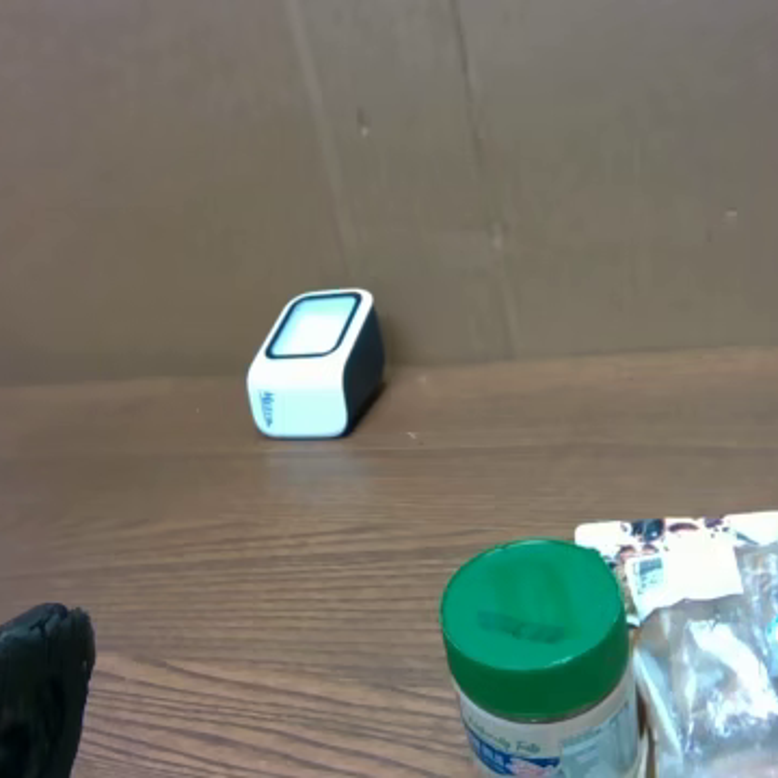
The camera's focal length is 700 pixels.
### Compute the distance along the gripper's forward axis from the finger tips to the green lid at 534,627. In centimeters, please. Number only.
10.8

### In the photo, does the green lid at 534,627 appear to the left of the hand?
No.

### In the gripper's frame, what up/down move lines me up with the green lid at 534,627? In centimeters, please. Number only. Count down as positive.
10.0

